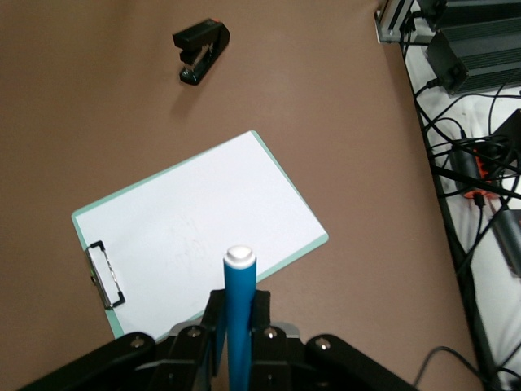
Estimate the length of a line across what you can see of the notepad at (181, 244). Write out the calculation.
Actual size ~ 30.2 cm
Edge pixels: (100, 282), (297, 191)
Size in pixels = sqrt((297 - 100)**2 + (282 - 191)**2) = 217 px
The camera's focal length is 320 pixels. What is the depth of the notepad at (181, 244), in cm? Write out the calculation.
Depth = focal length * actual size / size in pixels = 320 * 30.2 / 217 = 44.5 cm
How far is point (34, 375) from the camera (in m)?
0.37
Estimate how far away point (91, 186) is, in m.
0.48
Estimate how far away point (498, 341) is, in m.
0.41
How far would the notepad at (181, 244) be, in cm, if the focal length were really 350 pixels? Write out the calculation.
Depth = focal length * actual size / size in pixels = 350 * 30.2 / 217 = 48.7 cm
